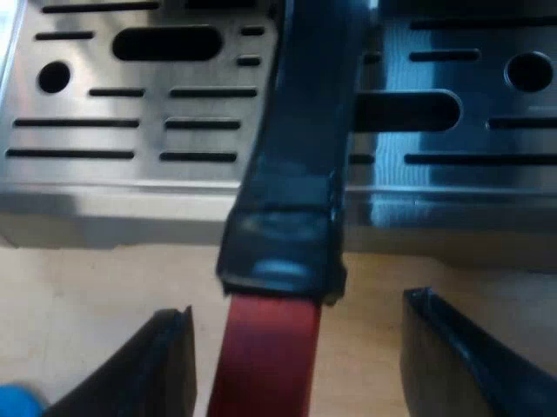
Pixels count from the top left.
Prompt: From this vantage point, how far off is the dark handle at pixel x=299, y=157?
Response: 0.117 metres

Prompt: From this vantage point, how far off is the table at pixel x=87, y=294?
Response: 0.293 metres

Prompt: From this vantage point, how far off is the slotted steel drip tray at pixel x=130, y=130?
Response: 0.250 metres

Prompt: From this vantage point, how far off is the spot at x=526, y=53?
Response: 0.225 metres

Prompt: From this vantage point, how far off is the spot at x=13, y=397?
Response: 0.270 metres

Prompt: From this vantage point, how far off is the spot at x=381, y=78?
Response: 0.235 metres

